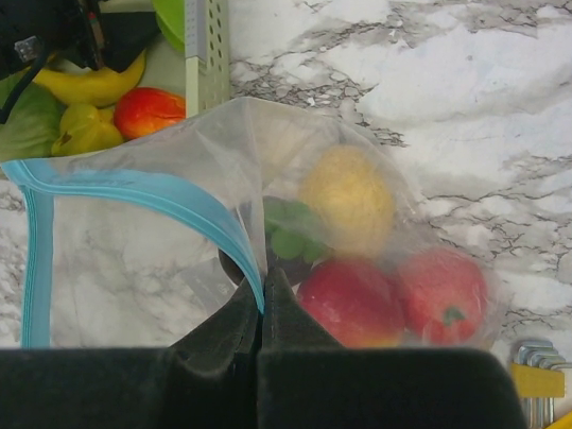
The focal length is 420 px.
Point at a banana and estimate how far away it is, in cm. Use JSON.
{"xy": [99, 87], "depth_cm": 40.5}
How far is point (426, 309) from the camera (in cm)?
26.4
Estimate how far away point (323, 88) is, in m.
0.363
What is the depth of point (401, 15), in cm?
34.2
